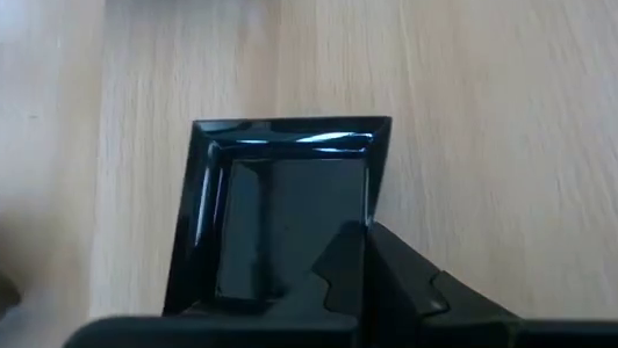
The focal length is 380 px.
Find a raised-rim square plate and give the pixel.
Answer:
(281,211)

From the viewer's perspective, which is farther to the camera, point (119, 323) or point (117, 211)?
point (117, 211)

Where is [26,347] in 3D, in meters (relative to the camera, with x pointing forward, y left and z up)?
(0.169, 0.127, -0.078)

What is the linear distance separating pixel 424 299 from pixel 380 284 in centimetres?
1.9

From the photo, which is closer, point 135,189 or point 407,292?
point 407,292

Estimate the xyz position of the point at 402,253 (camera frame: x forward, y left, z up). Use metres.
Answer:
(0.081, -0.021, -0.017)

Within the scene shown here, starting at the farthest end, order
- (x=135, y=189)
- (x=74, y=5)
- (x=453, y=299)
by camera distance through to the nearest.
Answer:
(x=74, y=5)
(x=135, y=189)
(x=453, y=299)

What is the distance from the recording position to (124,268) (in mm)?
160

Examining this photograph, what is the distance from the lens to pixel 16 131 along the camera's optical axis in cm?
20.0

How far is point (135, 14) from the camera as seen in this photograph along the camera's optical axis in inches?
7.01

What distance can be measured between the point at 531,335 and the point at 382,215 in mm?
110

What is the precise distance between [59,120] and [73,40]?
0.157 ft

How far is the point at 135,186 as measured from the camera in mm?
165

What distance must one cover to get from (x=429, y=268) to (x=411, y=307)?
1.6cm

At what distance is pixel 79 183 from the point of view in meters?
0.184

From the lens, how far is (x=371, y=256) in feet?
0.284

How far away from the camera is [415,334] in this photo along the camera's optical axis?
0.195 feet

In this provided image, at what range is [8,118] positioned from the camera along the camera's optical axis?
0.661 ft
